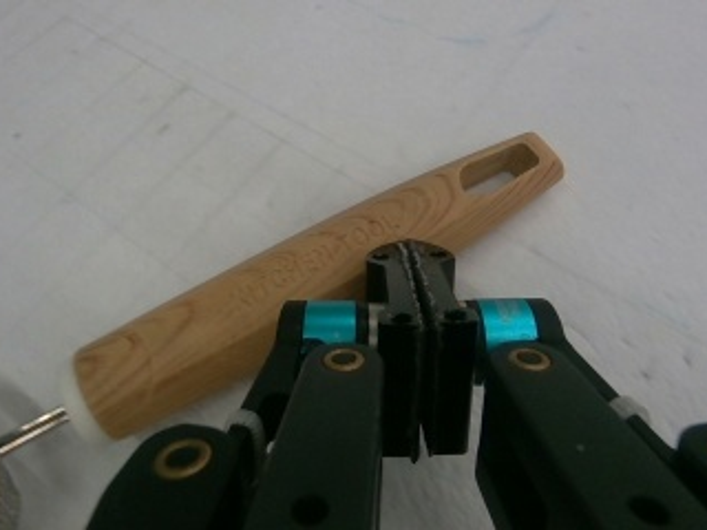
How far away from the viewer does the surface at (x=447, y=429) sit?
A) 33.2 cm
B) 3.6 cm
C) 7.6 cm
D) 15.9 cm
C) 7.6 cm
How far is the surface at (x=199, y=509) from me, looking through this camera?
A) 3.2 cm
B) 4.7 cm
B) 4.7 cm
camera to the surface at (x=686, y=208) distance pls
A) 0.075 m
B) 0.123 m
B) 0.123 m
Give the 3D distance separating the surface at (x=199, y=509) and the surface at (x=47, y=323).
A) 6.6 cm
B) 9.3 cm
B) 9.3 cm
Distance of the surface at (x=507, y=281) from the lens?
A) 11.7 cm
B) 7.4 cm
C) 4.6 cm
A) 11.7 cm
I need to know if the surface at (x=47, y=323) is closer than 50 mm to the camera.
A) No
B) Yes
A) No
